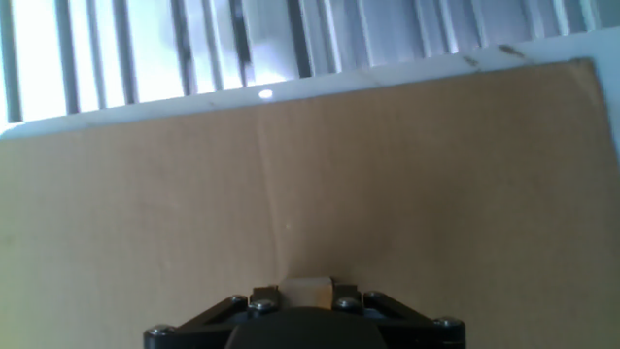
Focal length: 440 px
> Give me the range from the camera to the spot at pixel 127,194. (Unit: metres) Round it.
0.28 metres
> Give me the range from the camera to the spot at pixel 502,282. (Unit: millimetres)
270 millimetres
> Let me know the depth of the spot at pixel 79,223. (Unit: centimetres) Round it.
27 centimetres
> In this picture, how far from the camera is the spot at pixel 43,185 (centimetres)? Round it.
28 centimetres
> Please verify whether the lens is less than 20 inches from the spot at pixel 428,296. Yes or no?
Yes
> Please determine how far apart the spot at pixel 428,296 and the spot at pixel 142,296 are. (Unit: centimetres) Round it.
17 centimetres
